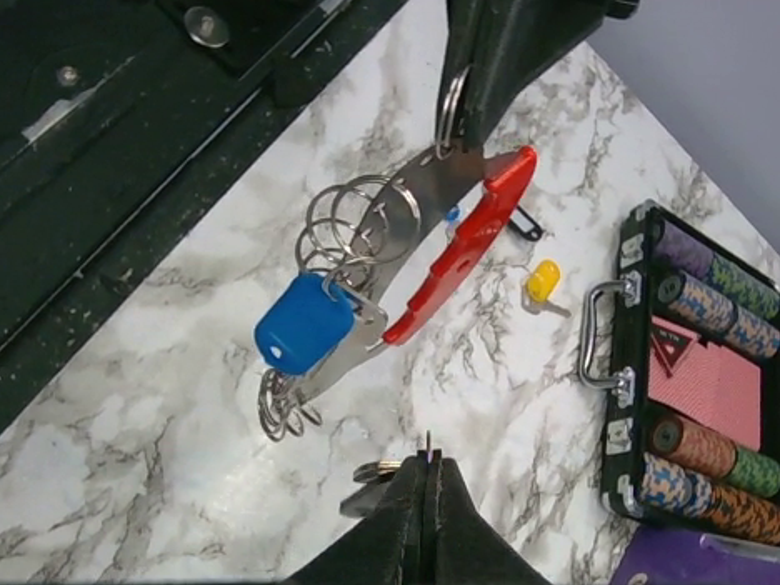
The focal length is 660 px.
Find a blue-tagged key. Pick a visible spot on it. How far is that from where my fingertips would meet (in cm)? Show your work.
Where the fingertips would meet: pixel (430, 475), depth ≈ 14.9 cm
Blue-tagged key: pixel (307, 322), depth ≈ 19.6 cm
Forward = object depth − fingertip depth = 19.6 − 14.9 = 4.7 cm
Right of the fingertips ≈ -3.9 cm
Down from the fingertips ≈ -3.9 cm
Straight-line distance = √(forward² + right² + down²) = √(4.7² + (-3.9)² + (-3.9)²) = 7.2 cm
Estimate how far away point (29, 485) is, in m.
0.33
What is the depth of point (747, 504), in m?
0.57
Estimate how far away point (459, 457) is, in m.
0.47
